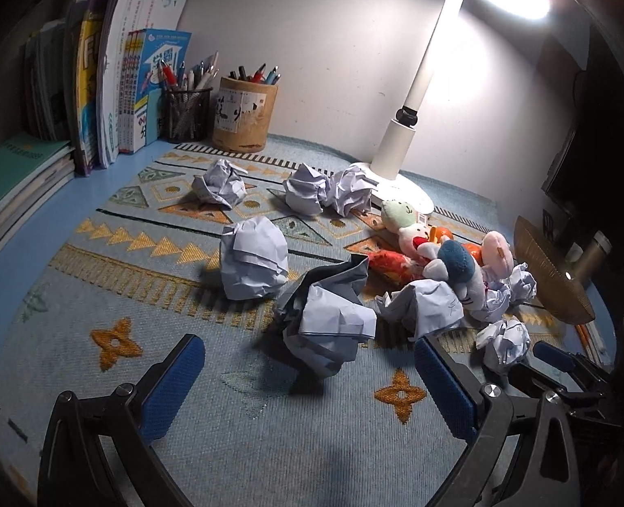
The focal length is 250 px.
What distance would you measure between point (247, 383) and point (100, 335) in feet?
0.358

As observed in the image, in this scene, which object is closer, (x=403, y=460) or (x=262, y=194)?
(x=403, y=460)

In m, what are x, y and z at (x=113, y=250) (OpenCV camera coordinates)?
(-0.176, -0.005, 0.172)

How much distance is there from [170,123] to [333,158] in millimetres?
314

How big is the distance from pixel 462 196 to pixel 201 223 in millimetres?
533

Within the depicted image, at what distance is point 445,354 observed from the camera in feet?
0.276

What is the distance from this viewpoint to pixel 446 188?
0.488m

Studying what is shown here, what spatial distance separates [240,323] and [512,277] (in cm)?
32.2

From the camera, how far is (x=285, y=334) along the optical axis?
138 millimetres

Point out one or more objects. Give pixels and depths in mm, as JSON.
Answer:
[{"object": "grey-white paper wad", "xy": [326, 319], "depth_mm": 129}]

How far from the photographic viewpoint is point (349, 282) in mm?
150

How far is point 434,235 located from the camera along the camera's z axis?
25.5 cm

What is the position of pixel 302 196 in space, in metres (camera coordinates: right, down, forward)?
(-0.010, -0.061, 0.262)

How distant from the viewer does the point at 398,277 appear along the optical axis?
21.0 cm

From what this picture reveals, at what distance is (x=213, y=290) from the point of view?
177 mm

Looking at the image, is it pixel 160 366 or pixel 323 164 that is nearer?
pixel 160 366

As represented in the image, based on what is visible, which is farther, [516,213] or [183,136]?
[516,213]

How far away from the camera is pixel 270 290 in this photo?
0.577 feet
